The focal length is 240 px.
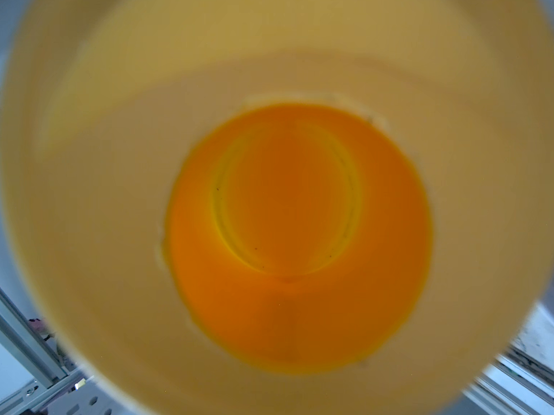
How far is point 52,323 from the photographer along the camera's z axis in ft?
0.247

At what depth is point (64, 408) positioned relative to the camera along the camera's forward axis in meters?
0.241

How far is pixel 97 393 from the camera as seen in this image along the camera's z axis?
25.0cm

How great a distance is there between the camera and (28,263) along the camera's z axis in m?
0.081

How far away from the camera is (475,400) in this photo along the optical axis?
11.49 inches

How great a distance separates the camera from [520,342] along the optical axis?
239 mm
